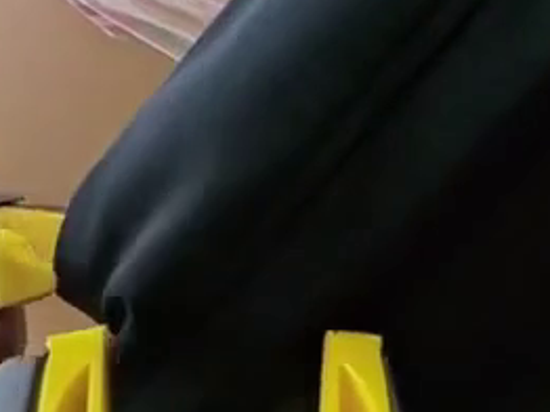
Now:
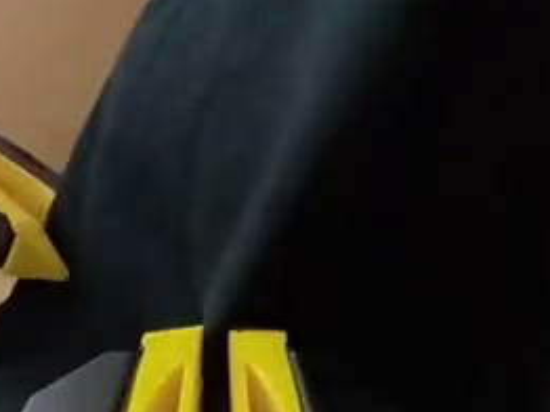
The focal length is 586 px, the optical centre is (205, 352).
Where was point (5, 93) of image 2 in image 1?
[57, 173]
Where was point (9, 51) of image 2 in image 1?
[68, 142]
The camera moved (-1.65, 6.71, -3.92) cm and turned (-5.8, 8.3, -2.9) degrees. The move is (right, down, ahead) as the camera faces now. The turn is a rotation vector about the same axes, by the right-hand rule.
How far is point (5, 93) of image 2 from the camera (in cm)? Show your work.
In image 1: (57, 173)
Lens distortion: too large to triangulate
Estimated depth: about 132.0 cm
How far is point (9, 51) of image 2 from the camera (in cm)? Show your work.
In image 1: (68, 142)
Lens distortion: too large to triangulate
Estimated depth: about 126.1 cm
